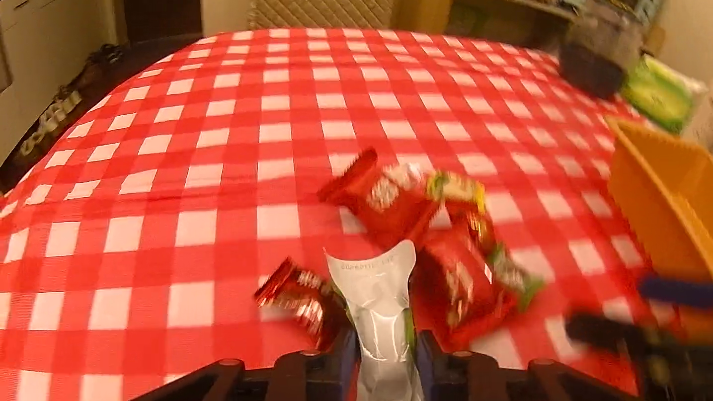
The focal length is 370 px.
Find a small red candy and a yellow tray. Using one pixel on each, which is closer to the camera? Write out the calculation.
Small red candy: pixel (387, 200), depth ~ 22.3 cm
Yellow tray: pixel (688, 204), depth ~ 34.4 cm
Depths: 22.3 < 34.4
Closer: small red candy
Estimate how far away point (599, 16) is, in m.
0.41
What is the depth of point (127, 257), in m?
0.19
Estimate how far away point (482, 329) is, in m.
0.19
